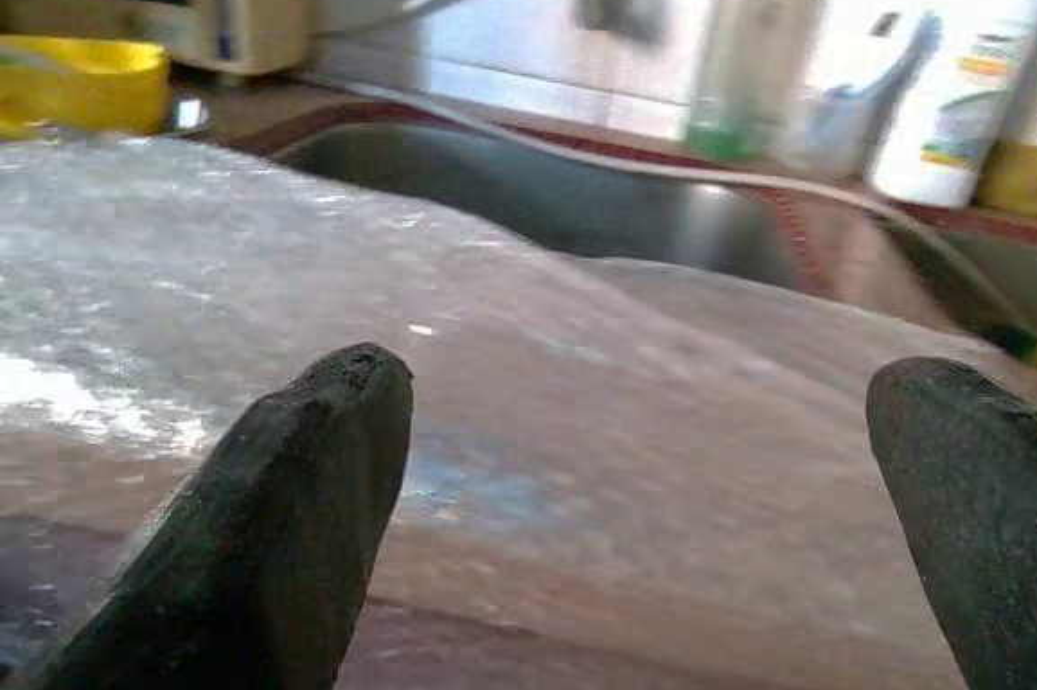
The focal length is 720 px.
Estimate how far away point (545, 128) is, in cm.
70.7
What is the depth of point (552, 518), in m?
0.23
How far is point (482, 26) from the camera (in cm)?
71.9
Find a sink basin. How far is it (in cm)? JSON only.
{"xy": [712, 212], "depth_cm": 66.6}
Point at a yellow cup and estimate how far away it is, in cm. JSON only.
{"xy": [94, 85], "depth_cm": 40.5}
